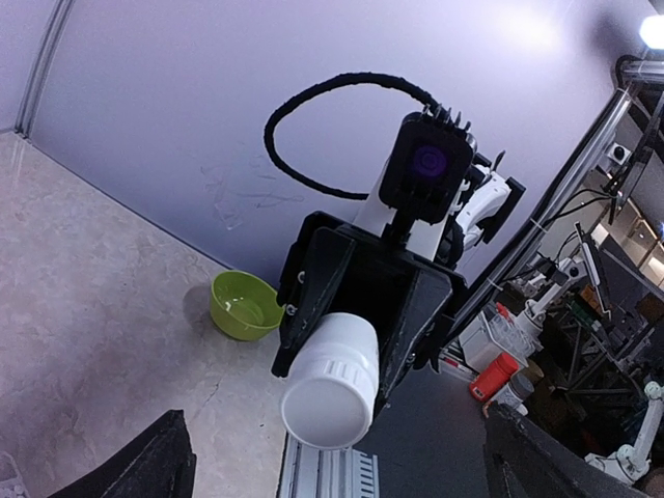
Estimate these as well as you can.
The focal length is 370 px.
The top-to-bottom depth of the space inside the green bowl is 3.9 centimetres.
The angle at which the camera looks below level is 22°.
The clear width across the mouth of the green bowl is 9.5 centimetres.
